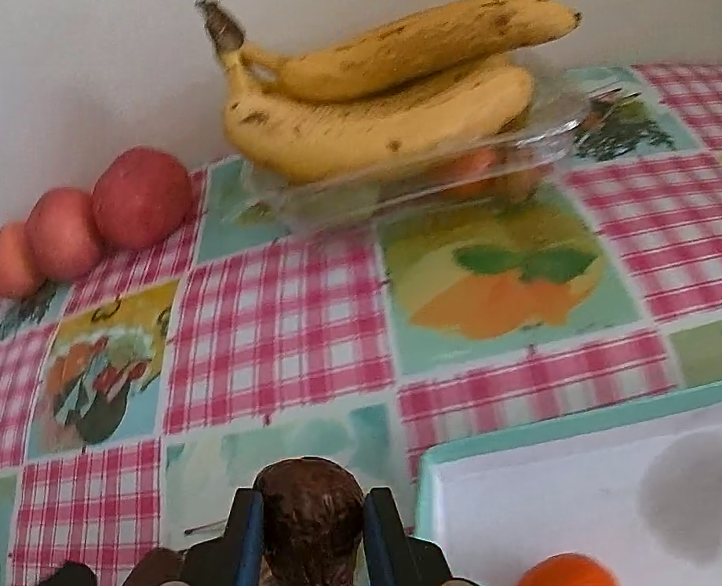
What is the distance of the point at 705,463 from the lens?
150 mm

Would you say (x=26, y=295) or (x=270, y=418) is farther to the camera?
(x=26, y=295)

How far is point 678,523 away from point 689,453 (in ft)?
0.096

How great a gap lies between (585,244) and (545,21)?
128mm

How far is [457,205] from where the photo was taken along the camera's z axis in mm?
274

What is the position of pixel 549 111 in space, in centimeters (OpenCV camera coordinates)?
(9.8, -9.7, 22.5)

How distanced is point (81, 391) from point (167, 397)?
0.077 metres

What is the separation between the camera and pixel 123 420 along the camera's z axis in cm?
24.3

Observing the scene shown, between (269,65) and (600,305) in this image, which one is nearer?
(600,305)

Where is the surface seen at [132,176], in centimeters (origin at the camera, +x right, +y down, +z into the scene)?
(-16.0, -9.0, 31.3)

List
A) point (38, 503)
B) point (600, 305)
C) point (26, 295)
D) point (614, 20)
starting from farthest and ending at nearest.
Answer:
point (26, 295) → point (614, 20) → point (38, 503) → point (600, 305)

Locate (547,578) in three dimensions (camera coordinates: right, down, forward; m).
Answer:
(0.060, 0.084, 0.121)

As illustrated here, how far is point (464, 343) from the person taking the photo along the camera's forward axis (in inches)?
8.34

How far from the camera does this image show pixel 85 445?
24.0 cm

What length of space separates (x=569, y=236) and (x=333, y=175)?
0.125 m

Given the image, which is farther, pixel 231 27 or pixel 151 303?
pixel 151 303

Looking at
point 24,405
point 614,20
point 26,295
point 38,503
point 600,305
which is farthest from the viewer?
point 26,295

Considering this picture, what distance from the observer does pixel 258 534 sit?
0.331 feet

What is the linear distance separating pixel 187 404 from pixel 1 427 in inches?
7.03

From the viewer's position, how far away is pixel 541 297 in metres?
0.217

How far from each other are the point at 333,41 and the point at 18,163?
0.311m

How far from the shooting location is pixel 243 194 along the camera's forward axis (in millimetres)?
352

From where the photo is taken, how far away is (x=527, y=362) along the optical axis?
19.8cm
